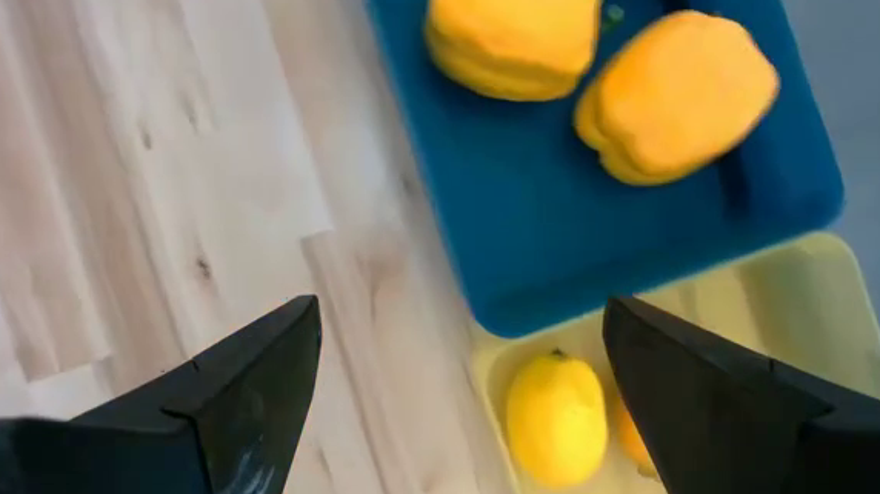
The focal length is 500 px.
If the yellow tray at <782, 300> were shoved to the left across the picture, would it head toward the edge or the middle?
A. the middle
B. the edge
A
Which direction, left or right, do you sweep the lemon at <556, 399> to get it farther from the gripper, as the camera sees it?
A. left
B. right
B
